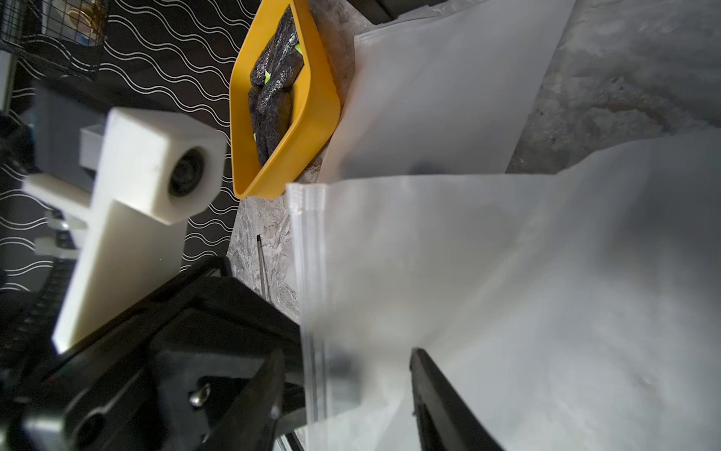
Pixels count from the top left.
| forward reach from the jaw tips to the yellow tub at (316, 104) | 29.0 centimetres |
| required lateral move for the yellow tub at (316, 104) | left |
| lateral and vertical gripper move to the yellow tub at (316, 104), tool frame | left 4.5 centimetres; up 6.8 centimetres |
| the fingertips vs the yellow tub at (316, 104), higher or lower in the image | lower |
